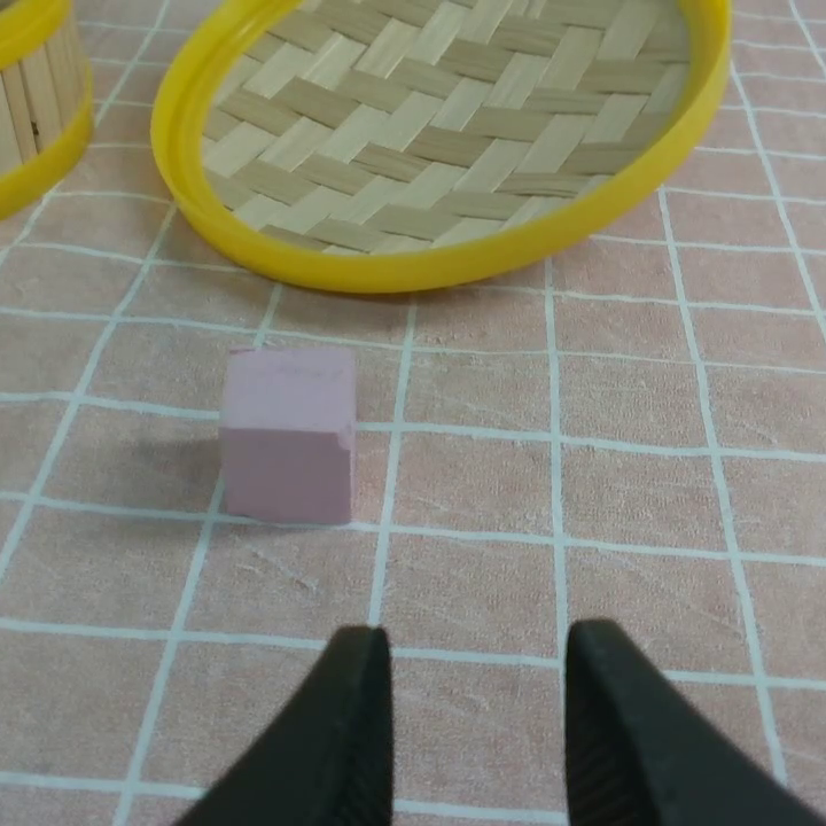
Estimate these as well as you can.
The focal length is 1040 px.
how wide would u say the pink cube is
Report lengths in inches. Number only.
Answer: 1.4
